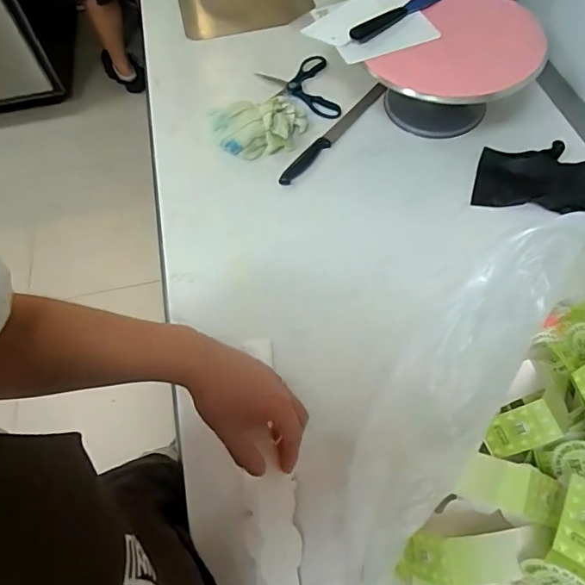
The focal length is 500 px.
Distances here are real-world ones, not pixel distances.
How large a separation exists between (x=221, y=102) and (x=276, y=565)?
2.502 feet

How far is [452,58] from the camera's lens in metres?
0.76

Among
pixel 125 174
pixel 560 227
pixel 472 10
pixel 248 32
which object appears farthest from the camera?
pixel 125 174

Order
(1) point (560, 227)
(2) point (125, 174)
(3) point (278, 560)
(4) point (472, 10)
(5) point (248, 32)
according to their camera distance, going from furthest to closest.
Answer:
(2) point (125, 174), (5) point (248, 32), (4) point (472, 10), (3) point (278, 560), (1) point (560, 227)

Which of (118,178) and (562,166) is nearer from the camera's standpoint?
(562,166)

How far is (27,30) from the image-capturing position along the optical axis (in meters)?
1.92

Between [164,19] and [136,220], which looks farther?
[136,220]

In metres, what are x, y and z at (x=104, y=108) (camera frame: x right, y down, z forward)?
(-0.777, -0.765, 1.990)

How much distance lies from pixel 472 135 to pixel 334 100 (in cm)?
25.0

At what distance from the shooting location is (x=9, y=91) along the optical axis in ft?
6.63

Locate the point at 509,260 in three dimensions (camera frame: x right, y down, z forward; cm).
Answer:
(18.5, -2.8, 42.6)

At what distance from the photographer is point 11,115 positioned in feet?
6.89

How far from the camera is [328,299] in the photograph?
729mm

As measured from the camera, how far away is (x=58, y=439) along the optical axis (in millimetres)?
303

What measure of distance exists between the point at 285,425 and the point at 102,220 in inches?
60.39

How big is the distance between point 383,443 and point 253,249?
1.353ft

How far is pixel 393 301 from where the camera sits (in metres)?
0.71

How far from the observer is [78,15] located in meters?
2.05

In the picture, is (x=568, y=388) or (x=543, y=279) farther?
(x=568, y=388)

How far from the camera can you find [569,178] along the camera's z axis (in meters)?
0.76

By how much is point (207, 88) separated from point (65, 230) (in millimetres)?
1172

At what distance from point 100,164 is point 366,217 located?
1415 mm

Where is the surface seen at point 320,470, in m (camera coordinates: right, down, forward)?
(0.030, 0.195, 0.572)
